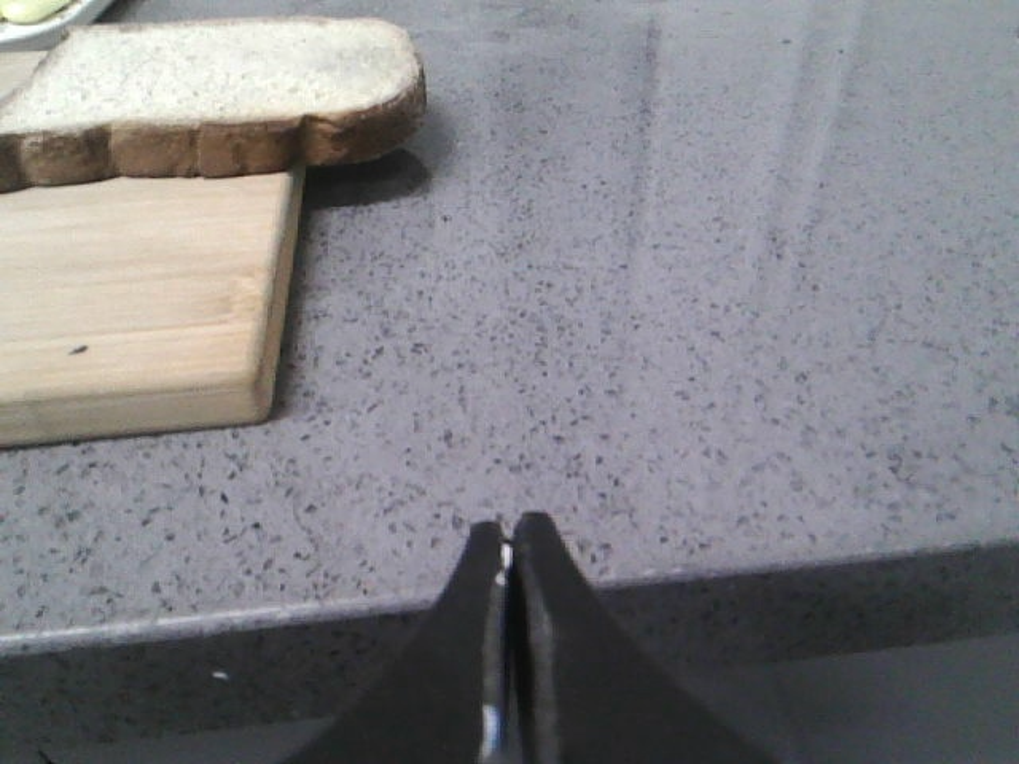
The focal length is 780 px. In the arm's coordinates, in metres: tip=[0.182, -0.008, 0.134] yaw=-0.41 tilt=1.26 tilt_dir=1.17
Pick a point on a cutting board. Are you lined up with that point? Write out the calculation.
Cutting board: pixel (144, 287)
Spot straight below the gripper: (531, 689)
Gap right in the image: about -0.096 m
Gap up in the image: about 0.101 m
Image right, in the arm's axes = (cos(yaw), sin(yaw)) = (cos(-0.41), sin(-0.41)) = (0.917, -0.399)
Image up, in the arm's axes = (-sin(yaw), cos(yaw)) = (0.399, 0.917)
Move = gap right * image right + gap up * image up = -0.096 * (0.917, -0.399) + 0.101 * (0.399, 0.917) = (-0.048, 0.131) m
New position = tip + move = (0.182, -0.008) + (-0.048, 0.131) = (0.134, 0.123) m
Distance to move = sqrt((-0.048)^2 + 0.131^2) = 0.140 m
Lined up (within 0.02 m)? 0.140 >= 0.02, so no
